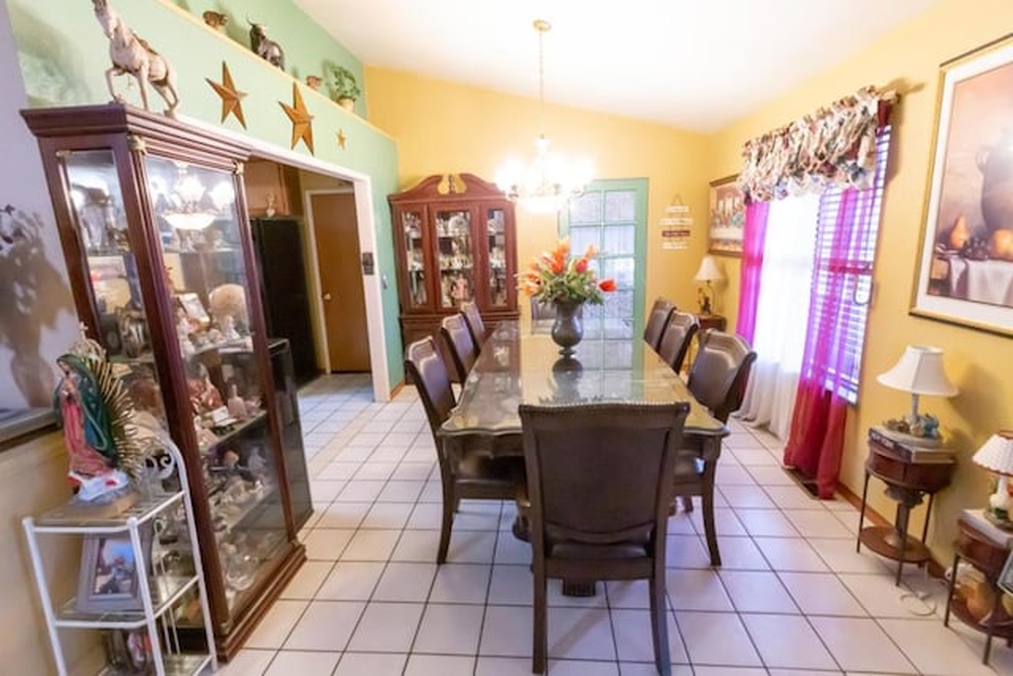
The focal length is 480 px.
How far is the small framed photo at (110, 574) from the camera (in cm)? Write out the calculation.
Edge pixels: (114, 533), (114, 613)
True size ≈ 23.5 cm
Apparent size = 613 − 533 = 80 px
Distance = focal length × true size ÷ apparent size = 480 × 23.5 ÷ 80 = 141.0 cm
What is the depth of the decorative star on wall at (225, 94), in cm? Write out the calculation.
Edge pixels: (222, 61), (247, 128)
True size ≈ 33.5 cm
Apparent size = √((247 − 222)² + (128 − 61)²) = 72 px
Distance = focal length × true size ÷ apparent size = 480 × 33.5 ÷ 72 = 223.3 cm
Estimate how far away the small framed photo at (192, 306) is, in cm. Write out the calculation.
Edge pixels: (186, 292), (203, 325)
True size ≈ 13.1 cm
Apparent size = √((203 − 186)² + (325 − 292)²) = 37 px
Distance = focal length × true size ÷ apparent size = 480 × 13.1 ÷ 37 = 169.9 cm
